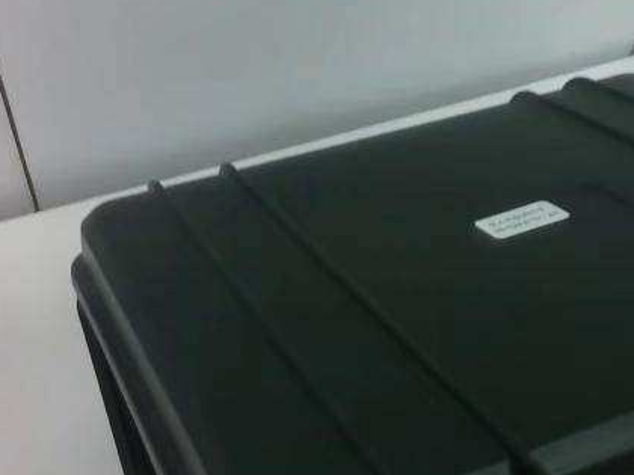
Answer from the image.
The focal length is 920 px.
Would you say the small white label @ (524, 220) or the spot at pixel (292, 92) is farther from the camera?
the spot at pixel (292, 92)
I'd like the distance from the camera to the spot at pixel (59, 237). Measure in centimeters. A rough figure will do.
49cm
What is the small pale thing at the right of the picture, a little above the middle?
A white label with printed text
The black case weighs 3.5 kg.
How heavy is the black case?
The black case weighs 3.5 kg.
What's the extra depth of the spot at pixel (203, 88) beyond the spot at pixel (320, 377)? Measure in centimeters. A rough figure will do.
21cm
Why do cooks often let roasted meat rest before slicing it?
Resting helps the meat hold on to its juices when it is cut.
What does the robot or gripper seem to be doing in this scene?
Viewing a closed dark case
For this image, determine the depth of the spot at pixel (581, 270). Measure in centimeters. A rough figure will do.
32cm
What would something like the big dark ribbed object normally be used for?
Storing or carrying things
